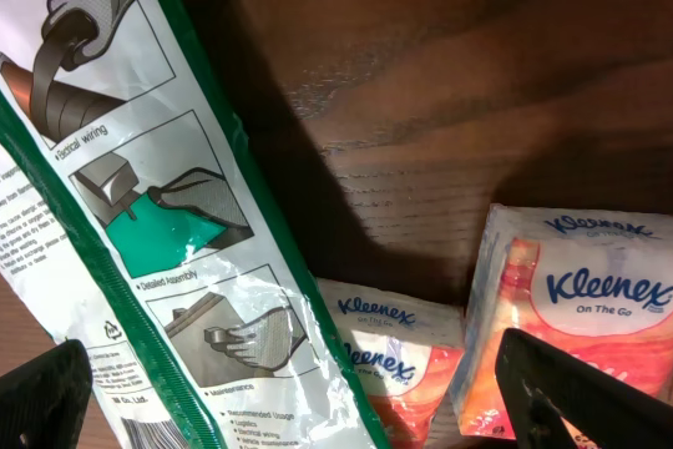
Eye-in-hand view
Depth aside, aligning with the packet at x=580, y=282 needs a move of 3 inches right and 1 inch up.
